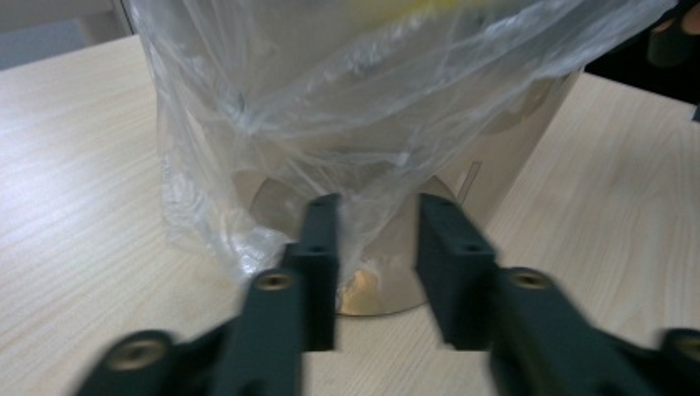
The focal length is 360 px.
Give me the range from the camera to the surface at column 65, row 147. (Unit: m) Maybe 0.266 metres.
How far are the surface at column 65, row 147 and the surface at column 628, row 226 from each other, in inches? ~16.1 inches
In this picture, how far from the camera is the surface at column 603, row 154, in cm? 30.2 centimetres or so.
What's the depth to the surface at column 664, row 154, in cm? The depth is 30.7 centimetres.
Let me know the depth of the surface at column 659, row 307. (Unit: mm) It's roughly 199 millimetres from the lens.
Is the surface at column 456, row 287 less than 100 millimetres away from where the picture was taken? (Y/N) Y
